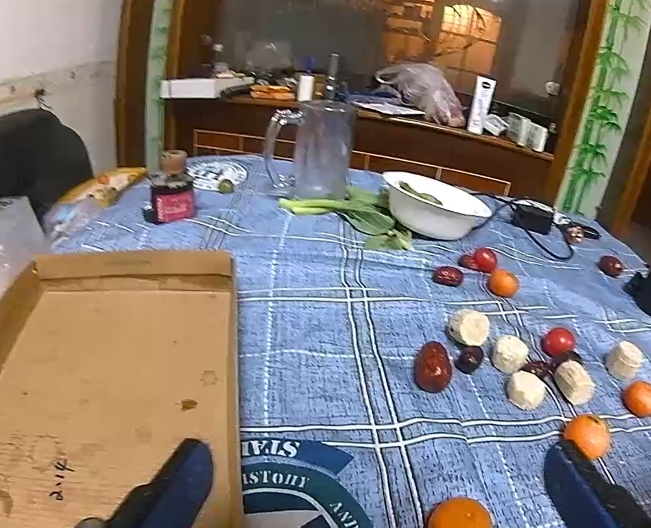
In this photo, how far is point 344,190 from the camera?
0.570 m

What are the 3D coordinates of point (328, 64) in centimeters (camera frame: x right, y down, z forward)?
(-0.9, -64.8, 117.8)

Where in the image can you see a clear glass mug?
[319,149]

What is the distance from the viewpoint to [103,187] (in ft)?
3.701

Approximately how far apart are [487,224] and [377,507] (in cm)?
49.9

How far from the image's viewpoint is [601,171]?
104.2 cm

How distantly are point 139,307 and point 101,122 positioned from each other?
1519mm

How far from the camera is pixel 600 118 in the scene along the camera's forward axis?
0.973 meters

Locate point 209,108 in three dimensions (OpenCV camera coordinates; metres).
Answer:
(-0.375, -0.497, 1.170)

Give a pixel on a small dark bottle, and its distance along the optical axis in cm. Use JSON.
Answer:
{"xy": [171, 194], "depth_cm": 46.4}

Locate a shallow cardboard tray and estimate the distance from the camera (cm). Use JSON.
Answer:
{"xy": [88, 383], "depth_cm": 23.8}

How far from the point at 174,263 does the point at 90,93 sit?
4.896 feet

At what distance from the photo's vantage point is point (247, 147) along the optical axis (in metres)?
1.180

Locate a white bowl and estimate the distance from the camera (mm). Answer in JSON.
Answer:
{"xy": [437, 207], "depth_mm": 455}

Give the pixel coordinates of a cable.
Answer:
(534, 217)

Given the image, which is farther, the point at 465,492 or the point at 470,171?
the point at 470,171

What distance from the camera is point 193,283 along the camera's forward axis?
34.9 cm

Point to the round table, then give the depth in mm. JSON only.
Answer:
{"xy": [316, 305], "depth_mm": 354}

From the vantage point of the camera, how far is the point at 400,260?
421mm

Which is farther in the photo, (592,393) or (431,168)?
(431,168)

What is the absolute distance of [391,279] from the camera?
409mm

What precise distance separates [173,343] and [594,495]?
0.286 m
